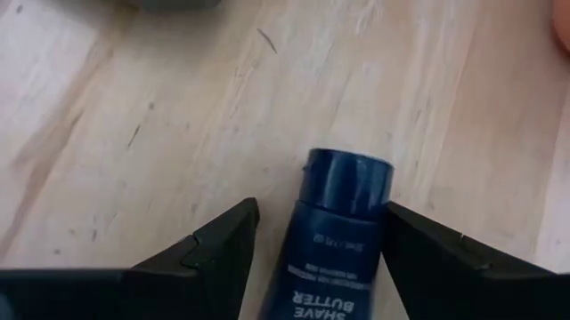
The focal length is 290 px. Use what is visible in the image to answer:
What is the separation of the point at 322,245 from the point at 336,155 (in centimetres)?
2.6

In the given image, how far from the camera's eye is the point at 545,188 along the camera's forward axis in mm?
111

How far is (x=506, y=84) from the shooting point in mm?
117

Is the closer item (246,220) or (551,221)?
(246,220)

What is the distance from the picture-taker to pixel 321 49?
113mm

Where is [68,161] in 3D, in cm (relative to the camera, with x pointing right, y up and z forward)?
(-7.6, 0.0, 9.9)

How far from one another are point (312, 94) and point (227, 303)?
76mm

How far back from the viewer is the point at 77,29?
10.6 centimetres

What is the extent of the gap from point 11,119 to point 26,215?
3.4cm

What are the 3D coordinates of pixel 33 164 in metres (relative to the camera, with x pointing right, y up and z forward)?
(-0.087, -0.001, 0.098)

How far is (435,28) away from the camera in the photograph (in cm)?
11.8

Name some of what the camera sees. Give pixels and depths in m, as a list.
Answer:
- blue tube [334, 233]: 0.081 m

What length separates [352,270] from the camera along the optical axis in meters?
0.080

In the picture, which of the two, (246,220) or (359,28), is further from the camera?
(359,28)

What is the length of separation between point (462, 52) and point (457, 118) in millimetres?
28

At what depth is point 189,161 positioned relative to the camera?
10.3cm

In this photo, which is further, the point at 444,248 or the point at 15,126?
the point at 15,126

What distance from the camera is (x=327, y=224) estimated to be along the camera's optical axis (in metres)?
0.082
